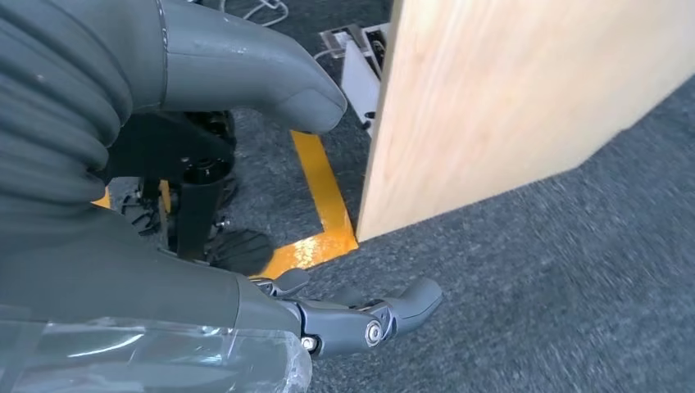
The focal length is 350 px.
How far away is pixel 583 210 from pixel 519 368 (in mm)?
413

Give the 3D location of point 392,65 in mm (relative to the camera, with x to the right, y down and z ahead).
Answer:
(44, -130, 338)

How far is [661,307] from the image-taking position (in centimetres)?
74.5

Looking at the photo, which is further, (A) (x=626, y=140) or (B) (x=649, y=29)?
(A) (x=626, y=140)

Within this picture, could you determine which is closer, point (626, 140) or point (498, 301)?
point (498, 301)

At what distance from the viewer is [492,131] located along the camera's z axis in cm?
53.9

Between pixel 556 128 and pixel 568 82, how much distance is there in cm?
14.8

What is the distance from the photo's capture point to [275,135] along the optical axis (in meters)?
0.900

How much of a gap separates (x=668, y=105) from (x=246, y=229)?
120.4 cm

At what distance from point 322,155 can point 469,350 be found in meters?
0.542

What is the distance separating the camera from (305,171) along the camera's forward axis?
0.858m

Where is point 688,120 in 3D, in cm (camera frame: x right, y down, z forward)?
(94.7, -22.4, 97.0)

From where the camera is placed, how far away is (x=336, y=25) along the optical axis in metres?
1.077

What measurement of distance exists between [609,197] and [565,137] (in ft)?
1.007

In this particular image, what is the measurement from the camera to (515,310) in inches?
28.87

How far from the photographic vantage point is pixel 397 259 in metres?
0.773

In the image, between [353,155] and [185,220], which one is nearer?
[185,220]

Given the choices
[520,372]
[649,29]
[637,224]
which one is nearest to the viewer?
[649,29]

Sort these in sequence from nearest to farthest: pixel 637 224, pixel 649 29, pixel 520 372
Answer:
pixel 649 29 < pixel 520 372 < pixel 637 224

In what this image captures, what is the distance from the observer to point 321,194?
0.834 metres

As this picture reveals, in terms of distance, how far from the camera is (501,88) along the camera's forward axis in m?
0.443

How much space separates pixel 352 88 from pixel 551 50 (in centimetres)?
60.9

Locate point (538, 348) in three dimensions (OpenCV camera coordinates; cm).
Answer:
(38.6, 29.5, 70.1)
